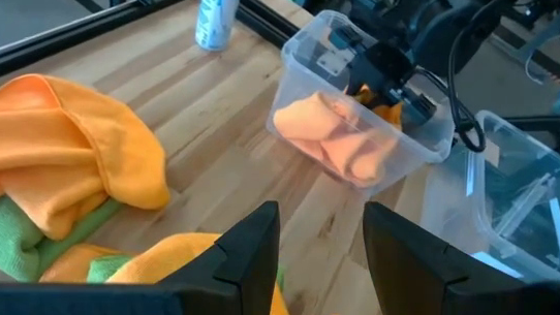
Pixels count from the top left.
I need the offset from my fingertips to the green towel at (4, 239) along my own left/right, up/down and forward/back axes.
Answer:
Left 272 millimetres, down 112 millimetres and forward 158 millimetres.
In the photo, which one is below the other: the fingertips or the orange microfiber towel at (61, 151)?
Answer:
The fingertips.
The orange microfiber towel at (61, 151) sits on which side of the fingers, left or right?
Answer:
Left.
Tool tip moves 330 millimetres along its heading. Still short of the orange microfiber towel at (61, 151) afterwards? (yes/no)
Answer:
No.
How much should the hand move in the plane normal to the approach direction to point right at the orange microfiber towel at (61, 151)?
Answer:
Left 247 millimetres and down 50 millimetres.
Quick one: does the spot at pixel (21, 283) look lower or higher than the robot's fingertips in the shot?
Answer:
Lower.
